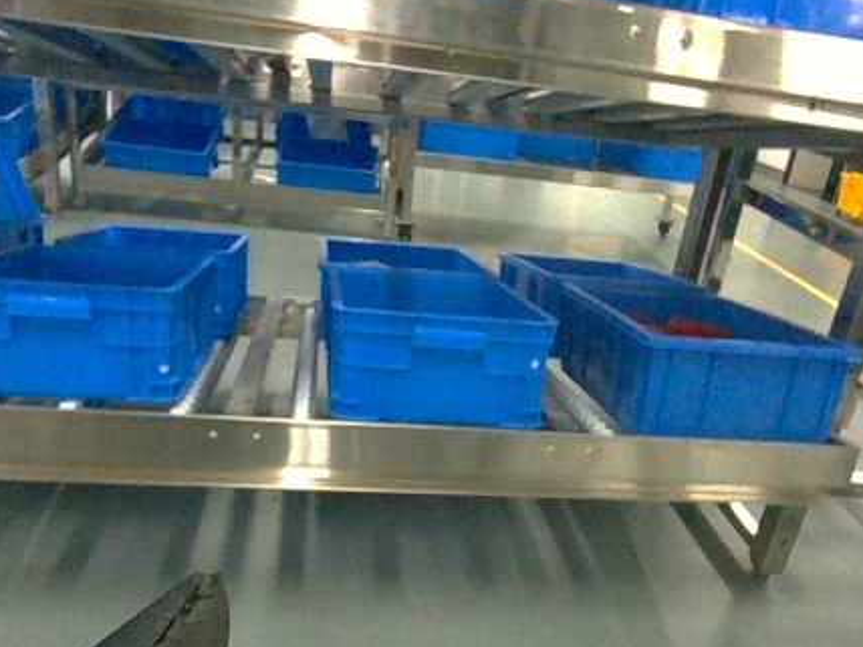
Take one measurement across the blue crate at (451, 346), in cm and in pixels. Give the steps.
True size ≈ 30.9 cm
Endpoints: (330, 340), (547, 351)
Size in the image = √((547 - 330)² + (351 - 340)²) = 217 px
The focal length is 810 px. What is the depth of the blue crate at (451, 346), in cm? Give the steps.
Distance from the camera = focal length × true size / size in the image = 810 × 30.9 / 217 = 115.3 cm
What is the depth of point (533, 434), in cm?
116.0
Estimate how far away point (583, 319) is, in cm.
145.1
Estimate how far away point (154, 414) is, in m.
1.056
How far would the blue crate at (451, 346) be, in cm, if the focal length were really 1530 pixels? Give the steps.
Distance from the camera = focal length × true size / size in the image = 1530 × 30.9 / 217 = 217.9 cm
